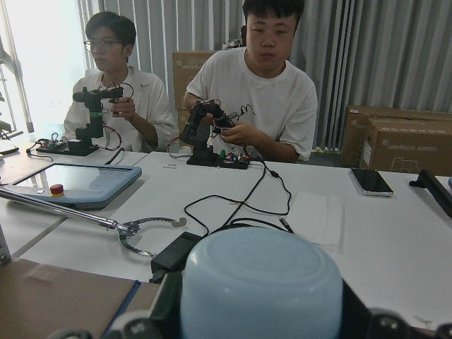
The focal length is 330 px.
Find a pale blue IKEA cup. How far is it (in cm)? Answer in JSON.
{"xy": [256, 282], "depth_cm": 10.8}
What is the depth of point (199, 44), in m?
3.13
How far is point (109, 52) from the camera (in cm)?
138.7
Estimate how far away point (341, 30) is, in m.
2.88
